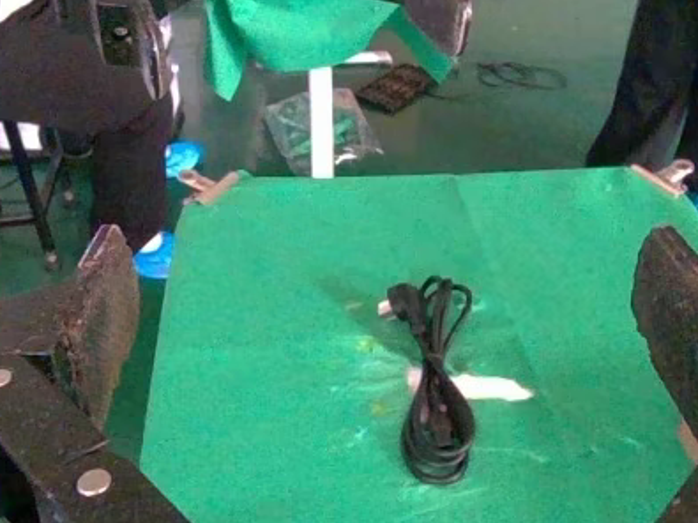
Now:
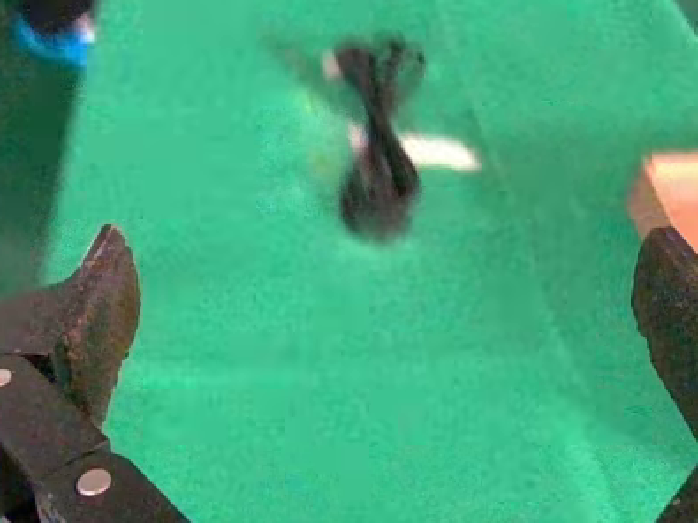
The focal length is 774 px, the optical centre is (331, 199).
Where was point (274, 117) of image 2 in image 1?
[334, 356]
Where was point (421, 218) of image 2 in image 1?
[477, 453]
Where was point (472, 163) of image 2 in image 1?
[523, 394]
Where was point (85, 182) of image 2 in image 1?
[163, 431]
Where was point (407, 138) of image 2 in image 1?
[459, 373]
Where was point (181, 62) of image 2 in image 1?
[246, 305]
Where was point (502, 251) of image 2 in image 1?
[559, 487]
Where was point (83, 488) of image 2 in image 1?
on the gripper
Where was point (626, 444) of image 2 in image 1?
out of view
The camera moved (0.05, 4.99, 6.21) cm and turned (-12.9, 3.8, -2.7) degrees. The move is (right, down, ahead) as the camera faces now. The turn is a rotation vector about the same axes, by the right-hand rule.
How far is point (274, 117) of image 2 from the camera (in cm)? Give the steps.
In image 1: (334, 356)
Lens distortion: small
With the camera's turn undone = (334, 356) rotated by (12.9, -3.8, 2.7) degrees = (280, 179)
Parallax in y = 179 - 117 = 62 px
Pixels from centre = 179 - 199 = -20 px
Depth = (focal length * move down - pixels from centre * move ahead) / parallax = (774 * 4.99 - (-20) * 6.21) / 62 = (3862.26 - (-124.2)) / 62 = 3986.46 / 62 = 64.3 cm
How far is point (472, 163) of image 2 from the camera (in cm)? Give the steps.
In image 1: (523, 394)
Lens distortion: small
With the camera's turn undone = (523, 394) rotated by (12.9, -3.8, 2.7) degrees = (459, 222)
Parallax in y = 222 - 163 = 59 px
Pixels from centre = 222 - 199 = 23 px
Depth = (focal length * move down - pixels from centre * move ahead) / parallax = (774 * 4.99 - 23 * 6.21) / 59 = (3862.26 - 142.83) / 59 = 3719.43 / 59 = 63.0 cm
